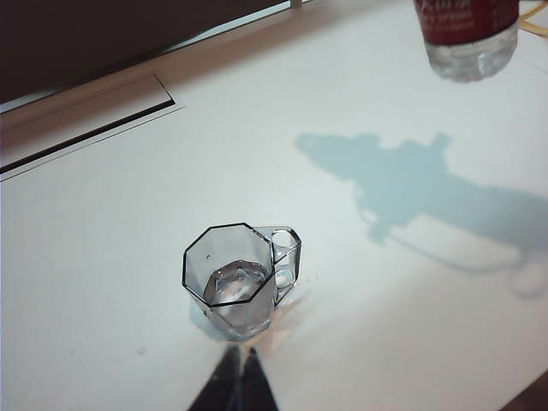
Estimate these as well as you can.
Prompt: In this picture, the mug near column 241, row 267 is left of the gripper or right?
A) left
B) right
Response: A) left

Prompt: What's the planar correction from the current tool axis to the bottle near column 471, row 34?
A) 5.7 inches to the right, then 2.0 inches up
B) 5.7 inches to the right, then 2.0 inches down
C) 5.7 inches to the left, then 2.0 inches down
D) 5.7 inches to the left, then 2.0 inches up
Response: A) 5.7 inches to the right, then 2.0 inches up

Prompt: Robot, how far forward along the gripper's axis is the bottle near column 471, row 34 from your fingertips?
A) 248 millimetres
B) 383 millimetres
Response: A) 248 millimetres

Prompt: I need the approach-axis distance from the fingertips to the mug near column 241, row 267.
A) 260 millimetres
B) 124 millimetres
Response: A) 260 millimetres

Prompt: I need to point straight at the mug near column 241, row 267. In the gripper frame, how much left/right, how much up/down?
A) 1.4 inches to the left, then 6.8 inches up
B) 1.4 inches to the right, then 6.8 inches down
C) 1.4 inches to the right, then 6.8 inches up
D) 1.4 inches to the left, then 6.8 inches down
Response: D) 1.4 inches to the left, then 6.8 inches down

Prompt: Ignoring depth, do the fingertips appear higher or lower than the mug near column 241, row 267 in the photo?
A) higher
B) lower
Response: B) lower

